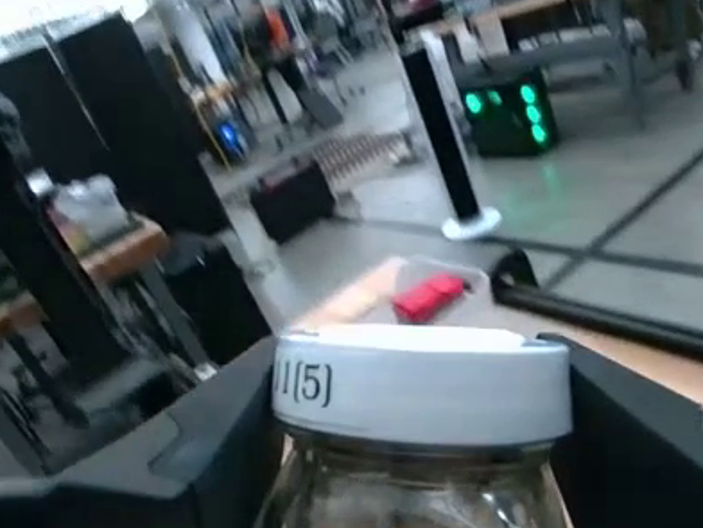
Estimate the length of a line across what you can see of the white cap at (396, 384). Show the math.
Actual span ~ 4.3 cm
Opposite edges: (273, 379), (569, 391)
Span in the image = sqrt((569 - 273)**2 + (391 - 379)**2) = 296 px
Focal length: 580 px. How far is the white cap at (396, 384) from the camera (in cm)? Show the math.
Distance from the camera = focal length * actual span / span in the image = 580 * 4.3 / 296 = 8.4 cm
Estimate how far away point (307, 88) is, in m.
5.572
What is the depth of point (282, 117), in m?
5.630
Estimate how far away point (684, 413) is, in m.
0.073
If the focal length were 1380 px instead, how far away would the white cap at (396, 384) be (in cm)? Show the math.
Distance from the camera = focal length * actual span / span in the image = 1380 * 4.3 / 296 = 20.0 cm
